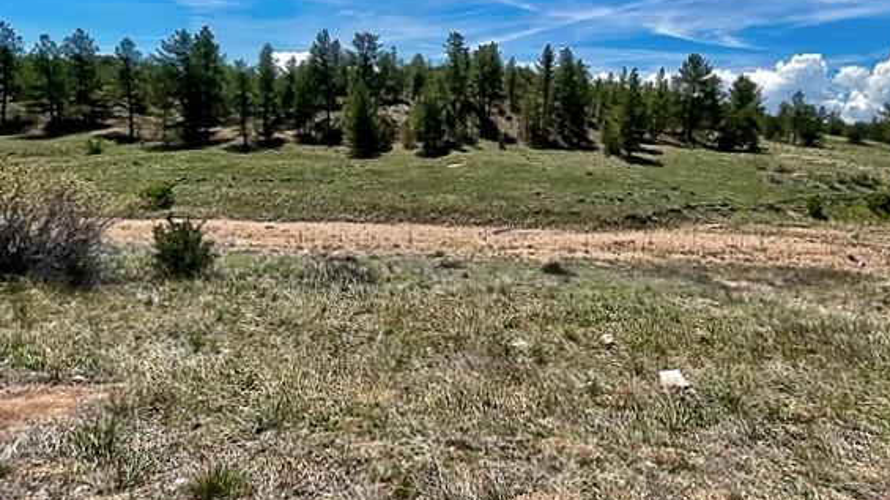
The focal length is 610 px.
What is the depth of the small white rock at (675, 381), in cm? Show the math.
Endpoints: (659, 382), (691, 382)
Physical span ≈ 36.7 cm
Span in pixels = 691 - 659 = 32 px
Distance from the camera = focal length · physical span / span in pixels = 610 · 36.7 / 32 = 699.6 cm
